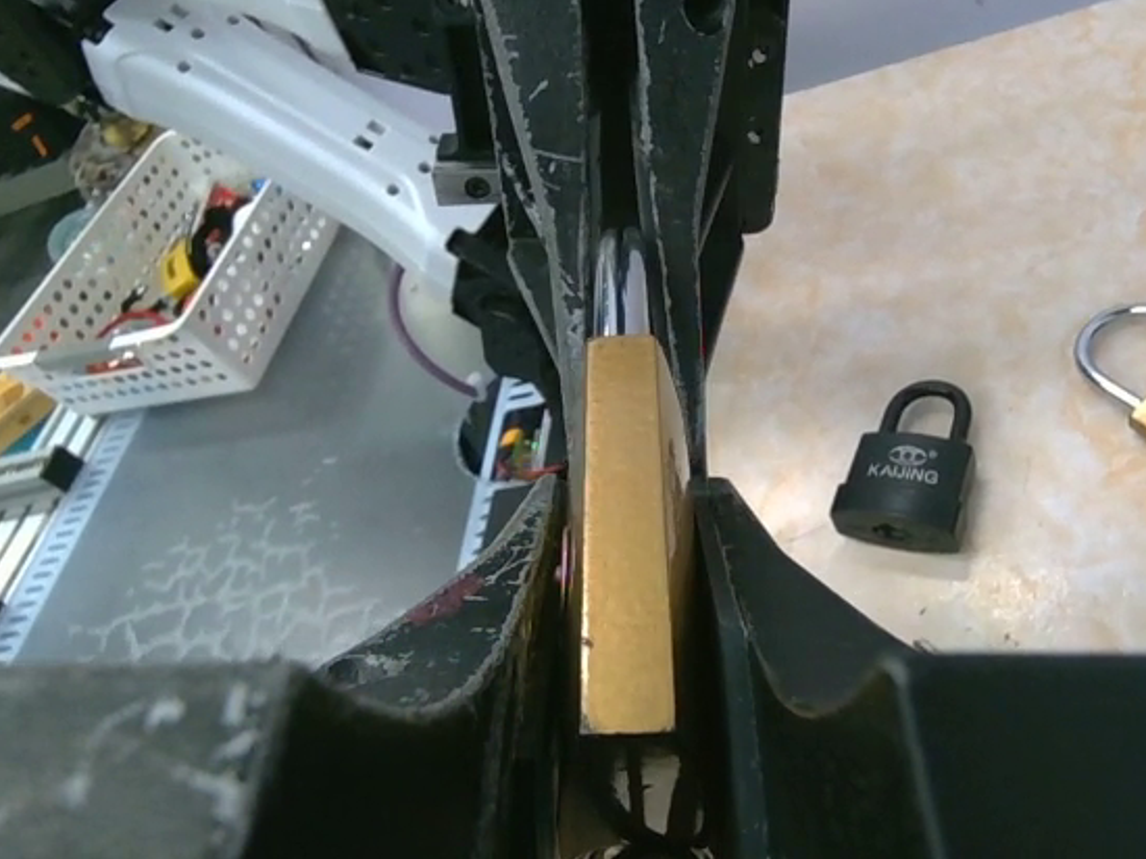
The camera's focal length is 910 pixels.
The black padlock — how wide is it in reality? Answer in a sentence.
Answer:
The black padlock is approximately 51 millimetres in width.
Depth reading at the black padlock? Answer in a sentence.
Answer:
Along the camera's viewing axis, the black padlock is 396 millimetres out.
